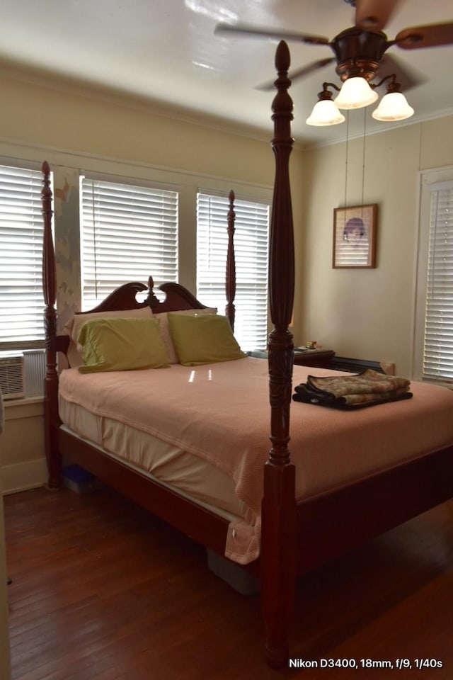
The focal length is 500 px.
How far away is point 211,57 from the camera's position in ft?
9.61

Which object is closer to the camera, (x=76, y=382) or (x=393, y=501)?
(x=393, y=501)

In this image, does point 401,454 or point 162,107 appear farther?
point 162,107

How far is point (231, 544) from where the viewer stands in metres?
1.84

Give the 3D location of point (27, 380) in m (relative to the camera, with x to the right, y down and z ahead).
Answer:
(-1.31, 0.26, 3.31)

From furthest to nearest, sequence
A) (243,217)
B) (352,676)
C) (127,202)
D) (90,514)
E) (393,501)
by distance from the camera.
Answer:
(243,217) → (127,202) → (90,514) → (393,501) → (352,676)

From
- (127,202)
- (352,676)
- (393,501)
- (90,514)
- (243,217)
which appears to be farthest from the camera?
(243,217)

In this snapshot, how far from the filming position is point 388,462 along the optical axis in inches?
84.2

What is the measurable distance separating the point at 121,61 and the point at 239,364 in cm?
202

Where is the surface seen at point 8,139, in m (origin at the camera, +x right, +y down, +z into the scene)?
(-1.36, -1.25, 3.14)

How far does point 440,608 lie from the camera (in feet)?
6.75

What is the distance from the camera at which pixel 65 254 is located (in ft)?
11.3

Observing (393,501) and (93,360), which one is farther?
(93,360)

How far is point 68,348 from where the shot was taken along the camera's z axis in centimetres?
335

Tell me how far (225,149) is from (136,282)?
147cm

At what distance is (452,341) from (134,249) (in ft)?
8.13

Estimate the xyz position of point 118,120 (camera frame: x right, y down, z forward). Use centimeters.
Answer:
(-78, -158, 364)

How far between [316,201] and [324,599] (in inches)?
142

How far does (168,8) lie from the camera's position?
7.96 ft

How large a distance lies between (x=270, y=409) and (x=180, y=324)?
1554mm

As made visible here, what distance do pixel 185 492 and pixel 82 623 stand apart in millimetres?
626

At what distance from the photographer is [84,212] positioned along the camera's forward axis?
3.53 meters

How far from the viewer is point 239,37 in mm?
2357
